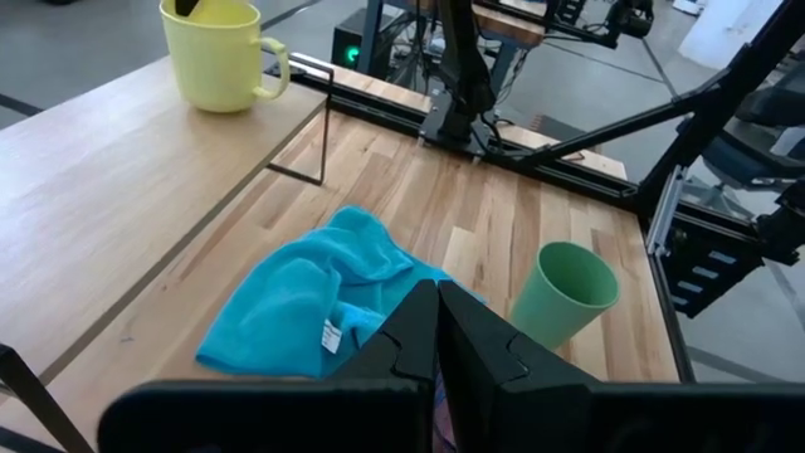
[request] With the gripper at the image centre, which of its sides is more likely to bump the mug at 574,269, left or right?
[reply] right
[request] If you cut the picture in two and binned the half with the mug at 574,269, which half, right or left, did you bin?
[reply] right
